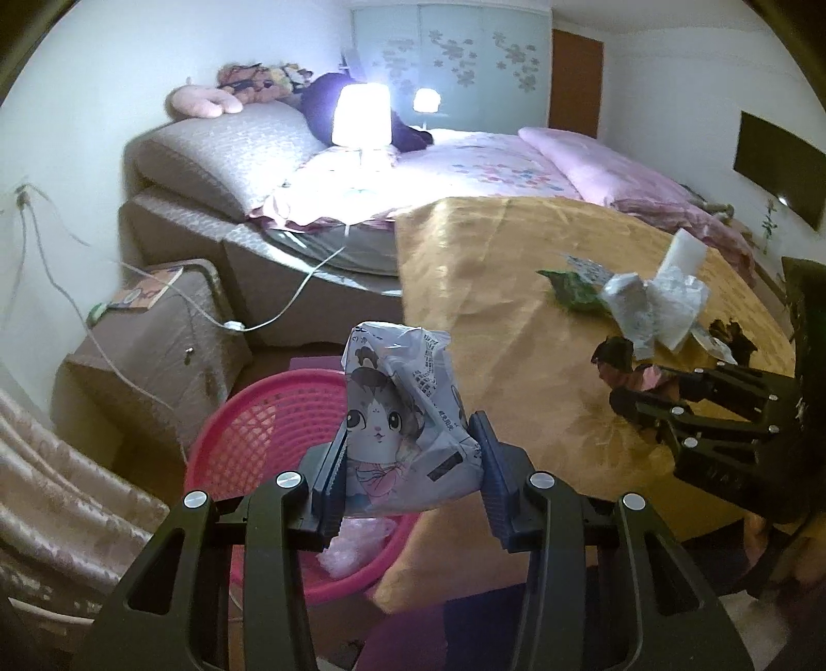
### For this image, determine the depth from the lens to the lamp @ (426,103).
192.8 centimeters.

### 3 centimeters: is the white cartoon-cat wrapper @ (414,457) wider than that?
Yes.

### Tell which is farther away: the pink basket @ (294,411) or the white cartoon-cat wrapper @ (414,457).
The pink basket.

